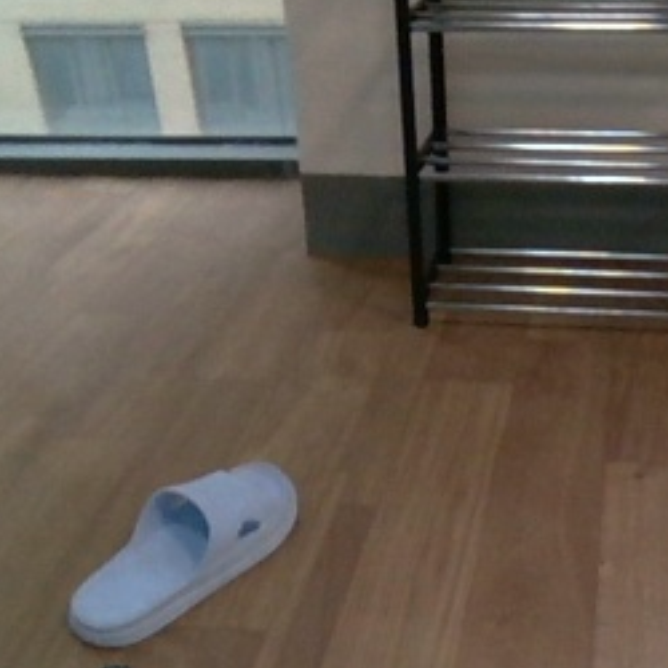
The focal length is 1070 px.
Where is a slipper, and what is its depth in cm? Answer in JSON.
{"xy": [207, 527], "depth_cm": 89.3}
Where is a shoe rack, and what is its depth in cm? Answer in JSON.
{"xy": [581, 287], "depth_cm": 145.4}
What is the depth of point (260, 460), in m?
1.084
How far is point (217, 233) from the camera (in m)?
1.624
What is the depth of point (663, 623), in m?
0.875
